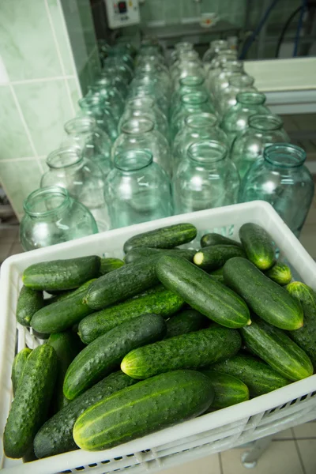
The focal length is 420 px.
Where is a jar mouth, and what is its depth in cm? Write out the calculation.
Pixel: (46, 201)
Edge pixels: (24, 208), (68, 193)
Size in the image = √((68 - 24)² + (208 - 193)²) = 46 px
True size ≈ 8.4 cm
Depth = focal length × true size / size in the image = 420 × 8.4 / 46 = 76.7 cm
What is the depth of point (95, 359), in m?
0.538
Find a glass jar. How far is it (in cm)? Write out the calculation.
Pixel: (281, 183)
Edge pixels: (266, 147), (301, 229)
Size in the image = √((301 - 266)² + (229 - 147)²) = 89 px
True size ≈ 16.7 cm
Depth = focal length × true size / size in the image = 420 × 16.7 / 89 = 78.8 cm
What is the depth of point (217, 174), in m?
0.784
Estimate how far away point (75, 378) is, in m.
0.534
